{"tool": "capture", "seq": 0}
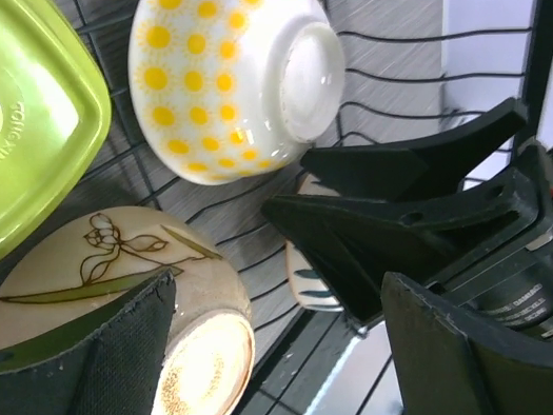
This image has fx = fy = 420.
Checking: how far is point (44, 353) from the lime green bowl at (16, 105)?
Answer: 0.066m
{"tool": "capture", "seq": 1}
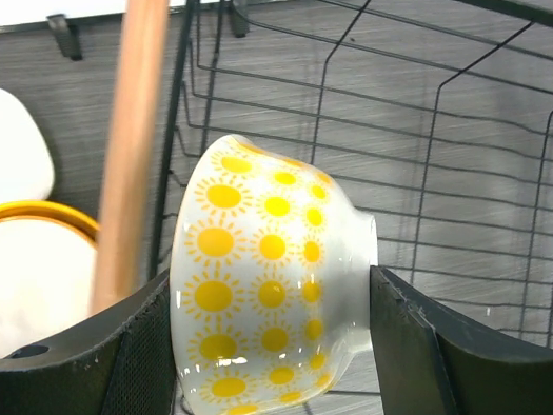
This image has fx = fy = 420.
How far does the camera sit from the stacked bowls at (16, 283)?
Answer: 0.296m
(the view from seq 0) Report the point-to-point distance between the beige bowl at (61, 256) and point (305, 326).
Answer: 0.290m
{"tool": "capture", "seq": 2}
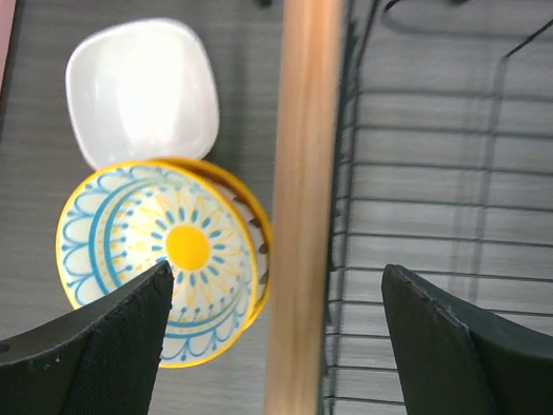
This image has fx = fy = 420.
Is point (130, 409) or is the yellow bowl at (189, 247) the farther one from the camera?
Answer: the yellow bowl at (189, 247)
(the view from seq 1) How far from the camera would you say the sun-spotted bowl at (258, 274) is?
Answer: 0.112m
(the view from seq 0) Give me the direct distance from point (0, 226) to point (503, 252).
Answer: 0.161m
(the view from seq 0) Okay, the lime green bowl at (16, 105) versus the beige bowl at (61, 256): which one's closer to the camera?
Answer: the lime green bowl
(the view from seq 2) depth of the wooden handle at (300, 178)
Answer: 0.129m
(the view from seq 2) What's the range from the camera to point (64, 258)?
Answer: 0.244m
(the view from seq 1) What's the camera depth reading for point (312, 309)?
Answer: 0.117m
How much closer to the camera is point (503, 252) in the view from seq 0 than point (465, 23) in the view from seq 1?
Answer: 0.287m
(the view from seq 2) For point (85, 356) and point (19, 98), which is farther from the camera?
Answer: point (19, 98)
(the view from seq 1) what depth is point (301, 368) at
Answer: 0.118m
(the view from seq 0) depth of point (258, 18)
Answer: 0.171m
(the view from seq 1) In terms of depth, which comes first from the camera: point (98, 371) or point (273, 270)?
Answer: point (98, 371)
